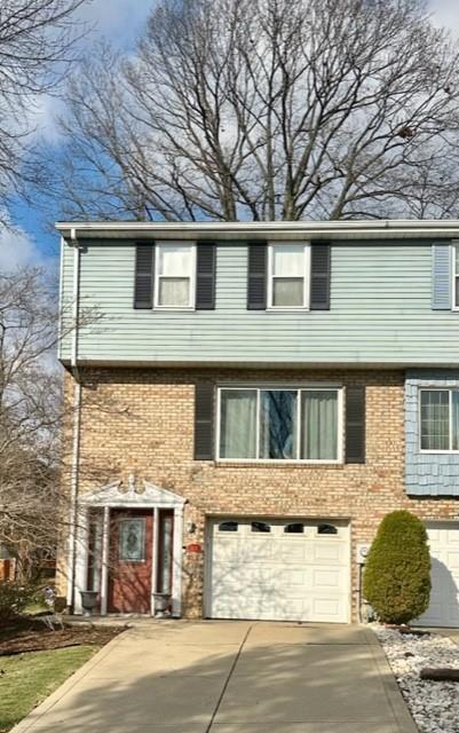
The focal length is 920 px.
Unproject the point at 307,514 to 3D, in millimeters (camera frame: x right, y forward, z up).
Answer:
(1385, 16375, -2638)

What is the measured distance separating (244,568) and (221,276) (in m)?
5.31

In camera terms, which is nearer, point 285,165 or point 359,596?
point 359,596

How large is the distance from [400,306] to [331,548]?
14.8 ft

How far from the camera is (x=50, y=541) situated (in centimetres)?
1456

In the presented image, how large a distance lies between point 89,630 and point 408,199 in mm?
18103

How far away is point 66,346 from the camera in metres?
16.7

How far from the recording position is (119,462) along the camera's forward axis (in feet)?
54.9

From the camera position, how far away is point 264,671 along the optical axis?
11.0 meters

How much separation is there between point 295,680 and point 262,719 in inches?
65.1

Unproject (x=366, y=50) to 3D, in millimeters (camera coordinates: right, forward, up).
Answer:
(4170, 27938, 9575)

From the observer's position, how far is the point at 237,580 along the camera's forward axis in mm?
16531

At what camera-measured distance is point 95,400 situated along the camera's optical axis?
55.6ft

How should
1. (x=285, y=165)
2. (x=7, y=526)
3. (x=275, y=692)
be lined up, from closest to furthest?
(x=275, y=692), (x=7, y=526), (x=285, y=165)

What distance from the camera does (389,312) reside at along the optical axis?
1633cm

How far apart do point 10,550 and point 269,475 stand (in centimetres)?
662

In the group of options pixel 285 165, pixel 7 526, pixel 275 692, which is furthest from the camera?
pixel 285 165

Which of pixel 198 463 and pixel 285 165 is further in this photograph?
pixel 285 165

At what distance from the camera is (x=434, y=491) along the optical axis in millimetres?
16094

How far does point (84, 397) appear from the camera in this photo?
55.6 feet

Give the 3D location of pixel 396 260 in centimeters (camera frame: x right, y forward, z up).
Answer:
(300, 1652, 190)

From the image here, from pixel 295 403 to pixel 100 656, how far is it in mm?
6438

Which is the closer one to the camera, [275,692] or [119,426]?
[275,692]
